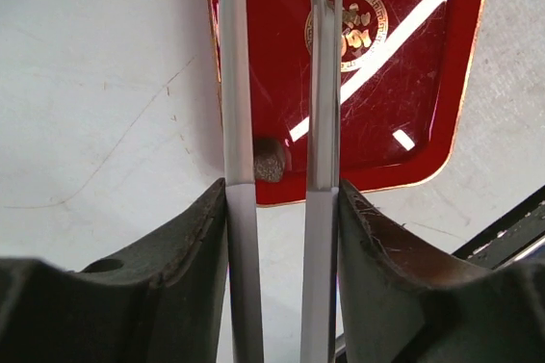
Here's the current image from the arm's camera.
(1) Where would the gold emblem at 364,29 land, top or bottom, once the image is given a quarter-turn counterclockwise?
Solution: Top.
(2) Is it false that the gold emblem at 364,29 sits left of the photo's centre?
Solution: Yes.
